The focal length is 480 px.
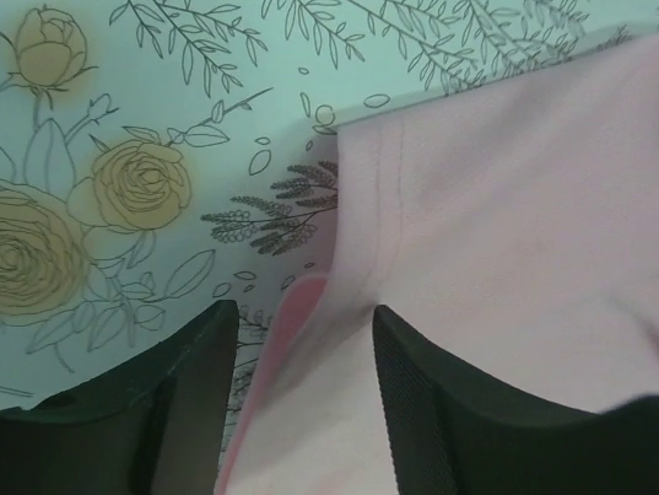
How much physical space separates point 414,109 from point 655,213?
4.16 inches

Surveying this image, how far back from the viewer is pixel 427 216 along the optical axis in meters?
0.15

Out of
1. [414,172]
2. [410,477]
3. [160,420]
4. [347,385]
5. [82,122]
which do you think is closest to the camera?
[160,420]

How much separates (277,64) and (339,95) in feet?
0.07

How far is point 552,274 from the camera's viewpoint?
0.18 meters

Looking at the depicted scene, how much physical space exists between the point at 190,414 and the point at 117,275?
64 millimetres

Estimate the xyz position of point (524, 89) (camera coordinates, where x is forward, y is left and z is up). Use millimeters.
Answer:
(155, -61, 50)

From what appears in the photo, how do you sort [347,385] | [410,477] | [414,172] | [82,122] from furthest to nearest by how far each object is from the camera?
[347,385]
[414,172]
[82,122]
[410,477]

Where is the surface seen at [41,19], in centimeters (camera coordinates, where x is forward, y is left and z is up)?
(11.3, 7.0, 5.5)

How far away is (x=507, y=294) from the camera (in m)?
0.18

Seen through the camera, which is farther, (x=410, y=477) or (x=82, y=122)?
(x=82, y=122)

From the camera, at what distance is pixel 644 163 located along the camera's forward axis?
6.85 inches

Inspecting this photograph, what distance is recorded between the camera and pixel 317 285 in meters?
0.16

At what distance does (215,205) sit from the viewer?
0.465 feet

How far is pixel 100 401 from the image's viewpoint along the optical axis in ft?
0.24

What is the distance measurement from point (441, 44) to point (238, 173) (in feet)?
0.23

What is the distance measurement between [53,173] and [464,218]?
0.12m

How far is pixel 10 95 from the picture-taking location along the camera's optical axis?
0.12 m

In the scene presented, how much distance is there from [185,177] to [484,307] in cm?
11.3

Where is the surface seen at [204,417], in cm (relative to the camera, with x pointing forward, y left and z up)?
(10.5, 2.8, -3.8)

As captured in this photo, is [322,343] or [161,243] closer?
[161,243]

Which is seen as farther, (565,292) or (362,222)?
(565,292)

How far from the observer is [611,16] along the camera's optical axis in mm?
159
